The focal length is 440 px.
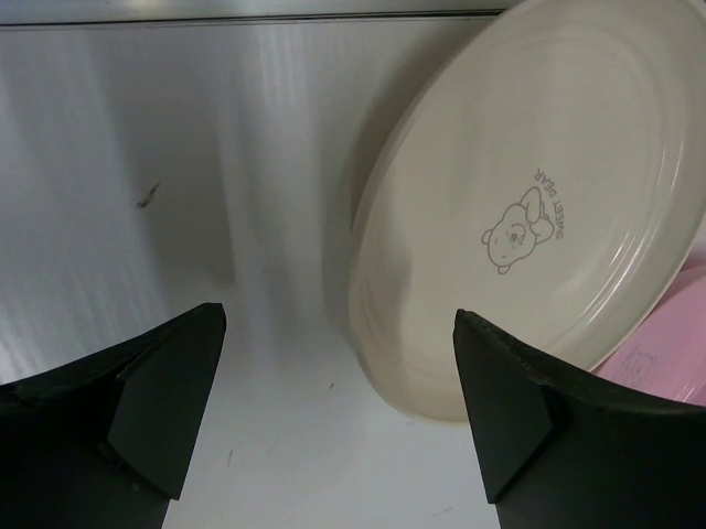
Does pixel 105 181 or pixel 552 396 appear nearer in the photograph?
pixel 552 396

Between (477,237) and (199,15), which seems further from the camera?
(477,237)

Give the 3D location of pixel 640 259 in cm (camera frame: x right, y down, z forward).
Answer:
(16.3, -0.5, 24.3)

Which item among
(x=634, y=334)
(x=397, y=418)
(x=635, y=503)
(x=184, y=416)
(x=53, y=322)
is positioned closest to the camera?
(x=635, y=503)

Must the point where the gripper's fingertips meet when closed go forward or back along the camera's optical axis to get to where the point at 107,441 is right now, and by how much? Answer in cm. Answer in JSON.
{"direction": "back", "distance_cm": 6.8}

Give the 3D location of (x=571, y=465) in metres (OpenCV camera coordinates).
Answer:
(0.035, 0.031, 0.068)

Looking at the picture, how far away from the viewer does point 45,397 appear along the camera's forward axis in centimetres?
7.0

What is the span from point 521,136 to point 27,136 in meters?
0.174

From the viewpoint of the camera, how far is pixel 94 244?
137mm

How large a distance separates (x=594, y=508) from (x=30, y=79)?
0.158 metres

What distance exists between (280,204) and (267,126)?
0.028 metres

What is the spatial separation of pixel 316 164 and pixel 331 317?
0.220ft

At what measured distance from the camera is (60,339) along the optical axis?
0.478 ft

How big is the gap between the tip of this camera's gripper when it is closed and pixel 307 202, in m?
0.044

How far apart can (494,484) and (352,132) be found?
11.8cm

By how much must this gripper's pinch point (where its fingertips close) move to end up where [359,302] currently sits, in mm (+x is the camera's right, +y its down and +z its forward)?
(8, -3, 24)

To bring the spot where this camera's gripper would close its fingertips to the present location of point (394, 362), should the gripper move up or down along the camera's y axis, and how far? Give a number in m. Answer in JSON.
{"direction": "down", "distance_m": 0.026}

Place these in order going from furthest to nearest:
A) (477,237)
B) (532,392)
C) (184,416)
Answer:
(477,237), (184,416), (532,392)

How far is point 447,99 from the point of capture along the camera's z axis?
15.5 cm

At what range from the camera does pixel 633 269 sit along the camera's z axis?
0.801ft

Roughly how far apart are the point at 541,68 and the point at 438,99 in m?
0.051

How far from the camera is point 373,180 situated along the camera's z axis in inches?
5.91

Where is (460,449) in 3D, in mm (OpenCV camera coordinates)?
(69, 116, 276)

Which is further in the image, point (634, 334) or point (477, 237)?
point (634, 334)

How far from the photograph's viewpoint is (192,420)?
0.409ft

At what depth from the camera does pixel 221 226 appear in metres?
0.151

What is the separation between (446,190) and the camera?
0.177 metres
